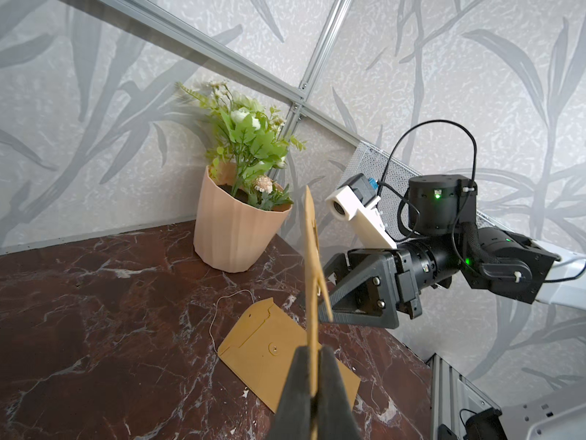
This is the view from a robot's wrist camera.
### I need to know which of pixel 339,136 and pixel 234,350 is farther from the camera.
pixel 339,136

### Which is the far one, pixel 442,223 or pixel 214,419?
pixel 214,419

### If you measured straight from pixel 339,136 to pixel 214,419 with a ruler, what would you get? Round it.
around 68 cm

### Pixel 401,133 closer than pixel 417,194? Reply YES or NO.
NO

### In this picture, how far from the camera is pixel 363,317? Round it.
around 23 cm

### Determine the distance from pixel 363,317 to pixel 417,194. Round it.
around 15 cm

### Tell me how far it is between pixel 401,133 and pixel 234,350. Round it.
around 63 cm

